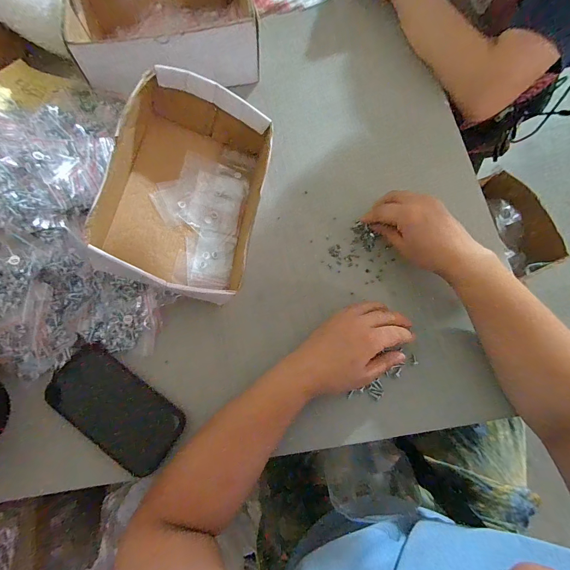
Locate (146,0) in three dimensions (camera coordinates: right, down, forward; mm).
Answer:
(-225, -457, 515)

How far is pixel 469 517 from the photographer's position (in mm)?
453

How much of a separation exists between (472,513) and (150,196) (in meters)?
0.648

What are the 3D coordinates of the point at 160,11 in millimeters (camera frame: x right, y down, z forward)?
(-207, -447, 523)

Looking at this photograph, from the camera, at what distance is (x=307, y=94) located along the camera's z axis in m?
0.501

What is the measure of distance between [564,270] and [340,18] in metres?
1.523

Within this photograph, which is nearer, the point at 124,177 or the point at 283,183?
the point at 124,177

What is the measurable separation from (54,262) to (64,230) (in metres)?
0.037

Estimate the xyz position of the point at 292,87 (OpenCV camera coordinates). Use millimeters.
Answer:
(10, -310, 505)

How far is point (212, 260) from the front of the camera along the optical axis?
39.5cm

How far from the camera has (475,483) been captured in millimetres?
465

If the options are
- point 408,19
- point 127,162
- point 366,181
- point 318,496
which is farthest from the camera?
point 408,19

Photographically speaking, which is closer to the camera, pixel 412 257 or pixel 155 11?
pixel 412 257

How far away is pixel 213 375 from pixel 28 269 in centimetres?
23.6

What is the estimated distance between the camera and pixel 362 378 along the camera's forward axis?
1.028 feet

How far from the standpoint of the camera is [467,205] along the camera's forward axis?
43.7 cm

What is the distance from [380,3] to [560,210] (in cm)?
154.6

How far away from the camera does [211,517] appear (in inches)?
10.35

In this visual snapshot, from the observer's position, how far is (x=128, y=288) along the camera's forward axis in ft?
1.218

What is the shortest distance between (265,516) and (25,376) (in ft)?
1.094

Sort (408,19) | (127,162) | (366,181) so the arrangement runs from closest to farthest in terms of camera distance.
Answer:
(127,162) → (366,181) → (408,19)

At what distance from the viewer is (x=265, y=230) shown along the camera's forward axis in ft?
1.369

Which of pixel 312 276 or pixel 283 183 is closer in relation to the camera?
pixel 312 276
